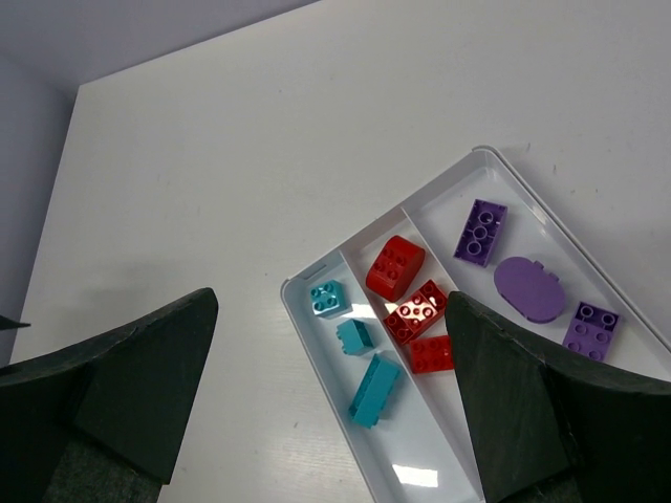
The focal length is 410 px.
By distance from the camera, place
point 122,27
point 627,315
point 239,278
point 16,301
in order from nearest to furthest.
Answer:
1. point 627,315
2. point 239,278
3. point 122,27
4. point 16,301

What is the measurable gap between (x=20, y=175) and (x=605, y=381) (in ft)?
3.119

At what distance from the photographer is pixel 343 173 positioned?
0.505 meters

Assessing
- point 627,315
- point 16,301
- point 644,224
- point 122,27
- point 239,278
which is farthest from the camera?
point 16,301

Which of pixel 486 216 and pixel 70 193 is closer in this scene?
pixel 486 216

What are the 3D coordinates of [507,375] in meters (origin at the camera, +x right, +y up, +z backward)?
(0.036, -0.028, -0.091)

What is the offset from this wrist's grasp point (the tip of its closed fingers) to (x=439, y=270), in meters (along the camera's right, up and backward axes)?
(0.102, -0.003, -0.269)

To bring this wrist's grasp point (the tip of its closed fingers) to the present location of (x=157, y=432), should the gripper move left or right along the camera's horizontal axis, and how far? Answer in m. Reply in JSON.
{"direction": "left", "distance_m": 0.043}

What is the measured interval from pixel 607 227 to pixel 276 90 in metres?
0.453

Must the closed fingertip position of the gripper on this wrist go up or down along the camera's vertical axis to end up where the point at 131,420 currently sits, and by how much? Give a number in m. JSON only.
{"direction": "down", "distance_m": 0.020}

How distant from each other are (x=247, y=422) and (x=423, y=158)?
0.360 metres

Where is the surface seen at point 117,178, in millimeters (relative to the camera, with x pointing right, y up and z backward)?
(-378, 119, -685)

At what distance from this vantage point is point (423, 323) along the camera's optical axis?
1.289 feet

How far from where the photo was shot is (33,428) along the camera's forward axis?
6.4cm

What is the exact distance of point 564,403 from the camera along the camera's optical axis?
68 millimetres

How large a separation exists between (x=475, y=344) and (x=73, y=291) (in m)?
0.715

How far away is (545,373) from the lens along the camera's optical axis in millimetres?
76

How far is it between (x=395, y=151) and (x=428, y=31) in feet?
0.547

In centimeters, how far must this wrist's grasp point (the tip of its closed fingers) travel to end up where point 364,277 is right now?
29.8

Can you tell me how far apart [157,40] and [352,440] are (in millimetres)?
712

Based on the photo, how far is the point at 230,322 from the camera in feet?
1.685

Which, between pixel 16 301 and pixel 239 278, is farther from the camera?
pixel 16 301

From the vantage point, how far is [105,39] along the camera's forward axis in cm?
70.7

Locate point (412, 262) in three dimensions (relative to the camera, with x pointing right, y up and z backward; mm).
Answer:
(67, -13, -403)

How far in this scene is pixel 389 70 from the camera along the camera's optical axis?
0.521 m

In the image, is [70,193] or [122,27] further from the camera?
[70,193]

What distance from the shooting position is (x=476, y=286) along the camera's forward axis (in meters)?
0.402
